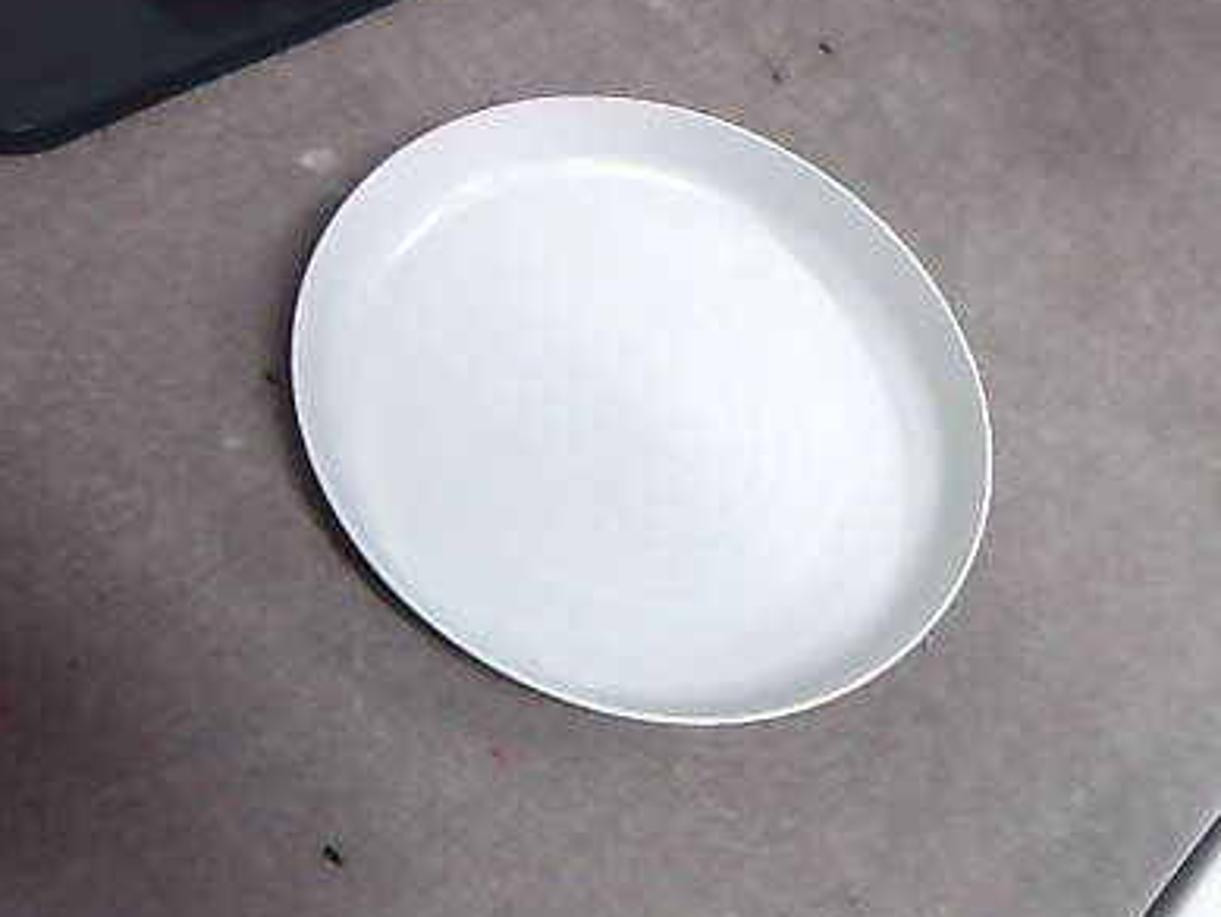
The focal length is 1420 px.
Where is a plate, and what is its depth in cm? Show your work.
Pixel: (645, 419)
Endpoints: (317, 248), (966, 572)
Apparent span = √((966 - 317)² + (572 - 248)²) = 725 px
True span ≈ 18.8 cm
Depth = focal length × true span / apparent span = 1420 × 18.8 / 725 = 36.8 cm
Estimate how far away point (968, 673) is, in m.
0.396
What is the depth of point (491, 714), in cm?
34.4
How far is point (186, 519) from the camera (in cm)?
33.6
